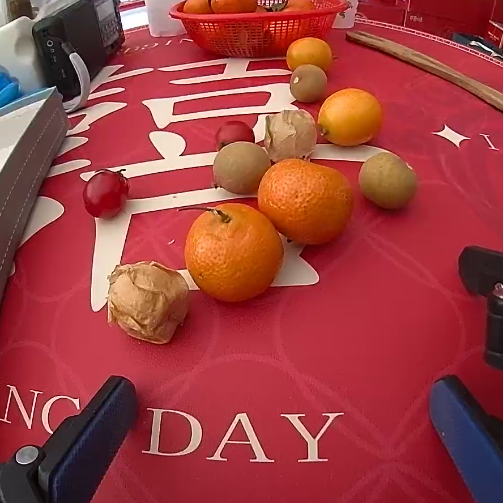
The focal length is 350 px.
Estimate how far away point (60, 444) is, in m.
0.068
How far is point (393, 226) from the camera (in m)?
0.154
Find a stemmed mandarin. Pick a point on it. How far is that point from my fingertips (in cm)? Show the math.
Where the fingertips would meet: pixel (281, 371), depth ≈ 13.1 cm
Stemmed mandarin: pixel (233, 252), depth ≈ 11.1 cm
Ahead = object depth - fingertip depth = 11.1 - 13.1 = -2.0 cm
Right of the fingertips ≈ -1.5 cm
Down from the fingertips ≈ -4.4 cm
Distance = √(ahead² + right² + down²) = √((-2.0)² + (-1.5)² + (-4.4)²) = 5.1 cm
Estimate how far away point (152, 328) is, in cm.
10.8
